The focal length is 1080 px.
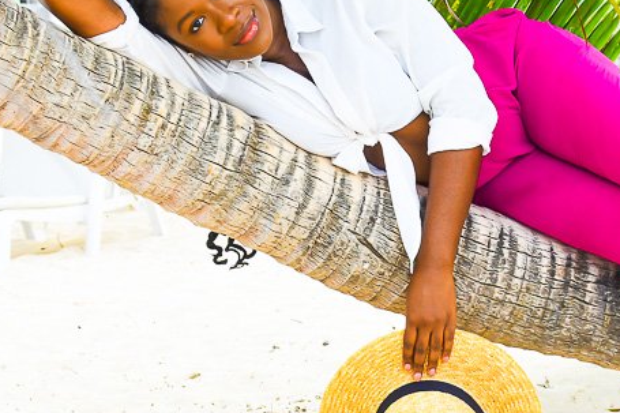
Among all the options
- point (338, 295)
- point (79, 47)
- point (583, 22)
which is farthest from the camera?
point (338, 295)

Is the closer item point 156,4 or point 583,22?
point 156,4

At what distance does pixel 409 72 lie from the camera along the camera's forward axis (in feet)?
7.60

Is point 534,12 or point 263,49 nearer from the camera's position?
point 263,49

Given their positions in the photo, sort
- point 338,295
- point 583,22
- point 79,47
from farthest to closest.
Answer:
1. point 338,295
2. point 583,22
3. point 79,47

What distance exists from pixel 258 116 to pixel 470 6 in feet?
2.68

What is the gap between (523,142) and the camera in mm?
2456

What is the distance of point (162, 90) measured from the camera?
2.16m

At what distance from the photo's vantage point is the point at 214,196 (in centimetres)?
220

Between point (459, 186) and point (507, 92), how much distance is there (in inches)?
13.0

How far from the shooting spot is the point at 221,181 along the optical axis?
7.17 ft

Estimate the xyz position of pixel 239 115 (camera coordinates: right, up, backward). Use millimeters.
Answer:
(-144, 188, -2255)

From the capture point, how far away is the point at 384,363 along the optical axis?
2378 mm

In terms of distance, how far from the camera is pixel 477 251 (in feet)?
7.52

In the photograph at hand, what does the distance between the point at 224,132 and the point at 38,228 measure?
600 centimetres

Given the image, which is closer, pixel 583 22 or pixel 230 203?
pixel 230 203

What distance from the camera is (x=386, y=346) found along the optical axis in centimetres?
238

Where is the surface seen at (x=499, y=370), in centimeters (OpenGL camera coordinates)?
(42, -36, -235)

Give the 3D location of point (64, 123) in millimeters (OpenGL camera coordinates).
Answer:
(-454, 154, -2080)

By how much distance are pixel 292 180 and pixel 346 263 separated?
21 centimetres

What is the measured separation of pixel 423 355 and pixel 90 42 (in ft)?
3.03

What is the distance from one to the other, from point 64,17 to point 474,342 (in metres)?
1.09

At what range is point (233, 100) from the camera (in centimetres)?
241
